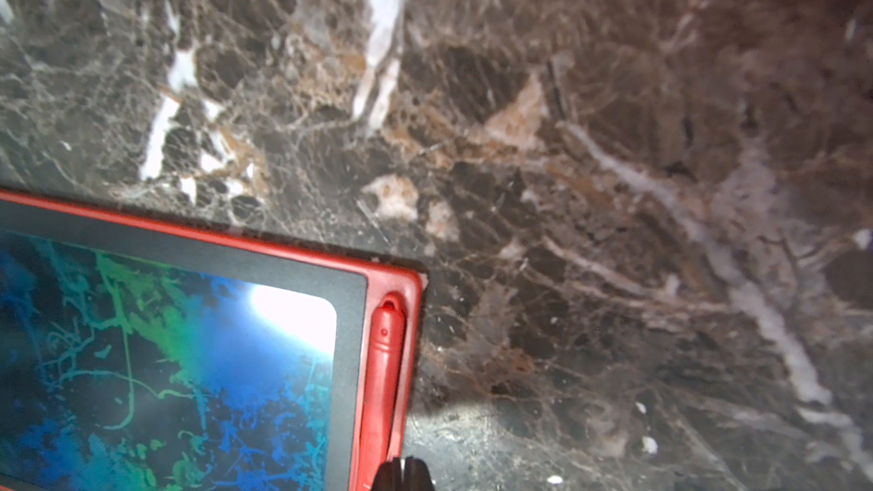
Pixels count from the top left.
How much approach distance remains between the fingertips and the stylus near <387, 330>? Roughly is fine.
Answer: Something like 2 cm.
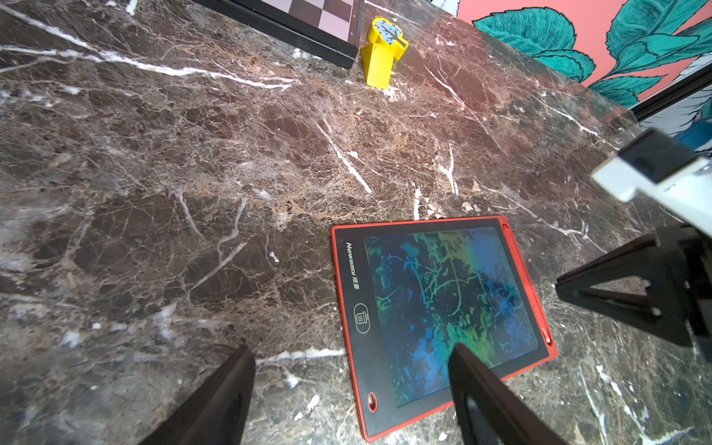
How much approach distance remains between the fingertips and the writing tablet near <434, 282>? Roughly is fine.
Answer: Something like 12 cm.
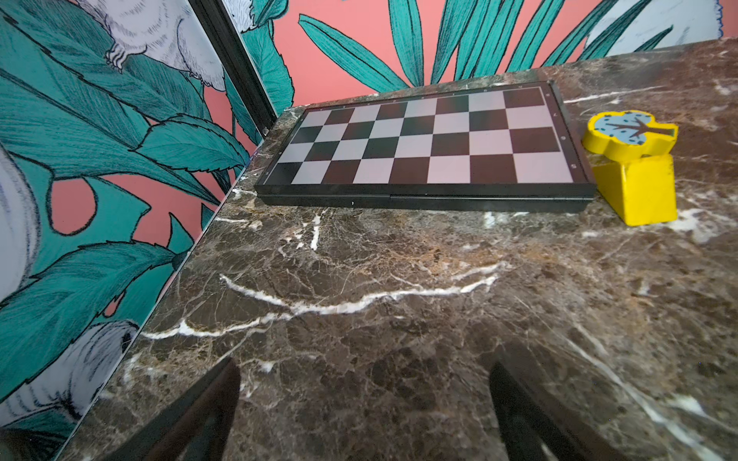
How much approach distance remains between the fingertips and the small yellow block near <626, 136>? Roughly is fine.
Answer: Something like 15 cm.
